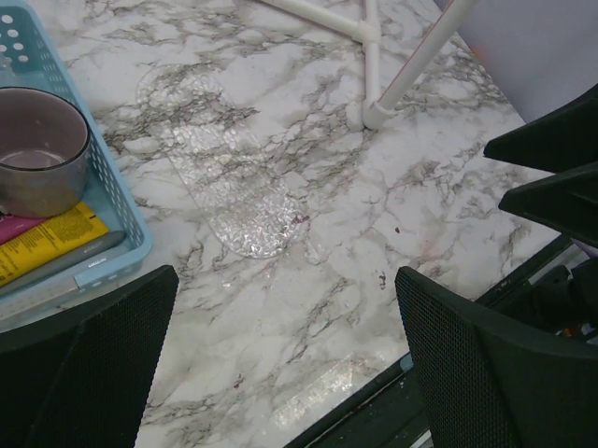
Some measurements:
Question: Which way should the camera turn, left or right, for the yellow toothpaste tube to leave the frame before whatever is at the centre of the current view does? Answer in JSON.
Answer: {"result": "right"}

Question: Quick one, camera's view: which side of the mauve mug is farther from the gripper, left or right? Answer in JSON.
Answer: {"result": "left"}

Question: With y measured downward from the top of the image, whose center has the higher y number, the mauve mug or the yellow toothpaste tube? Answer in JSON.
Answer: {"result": "the yellow toothpaste tube"}

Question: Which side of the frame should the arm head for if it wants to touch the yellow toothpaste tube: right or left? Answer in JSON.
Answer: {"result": "left"}

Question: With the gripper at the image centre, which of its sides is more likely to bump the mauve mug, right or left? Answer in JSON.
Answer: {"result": "left"}

